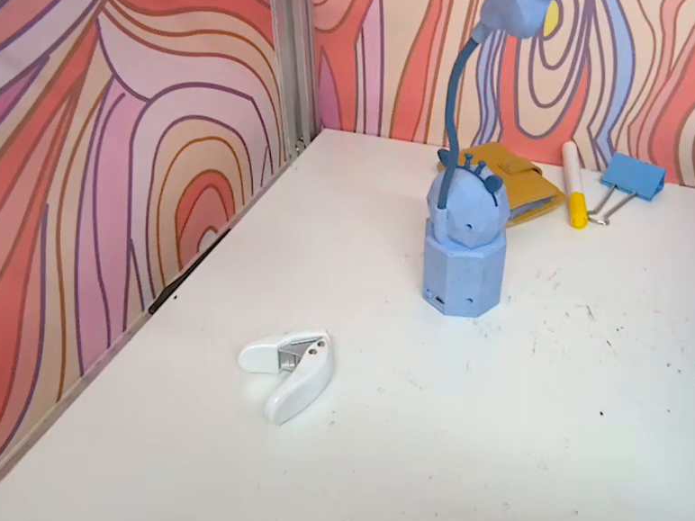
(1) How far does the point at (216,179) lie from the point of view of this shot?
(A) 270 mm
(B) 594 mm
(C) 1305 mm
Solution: (B)
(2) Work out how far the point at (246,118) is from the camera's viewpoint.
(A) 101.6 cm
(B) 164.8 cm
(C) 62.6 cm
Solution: (C)
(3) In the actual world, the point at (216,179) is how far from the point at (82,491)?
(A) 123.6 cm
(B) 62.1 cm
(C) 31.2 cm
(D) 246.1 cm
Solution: (C)
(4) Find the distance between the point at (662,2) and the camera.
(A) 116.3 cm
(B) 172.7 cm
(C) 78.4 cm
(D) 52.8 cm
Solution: (D)
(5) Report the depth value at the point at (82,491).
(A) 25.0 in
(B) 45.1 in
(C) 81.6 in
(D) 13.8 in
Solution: (D)
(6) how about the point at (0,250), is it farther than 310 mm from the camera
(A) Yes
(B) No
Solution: (A)
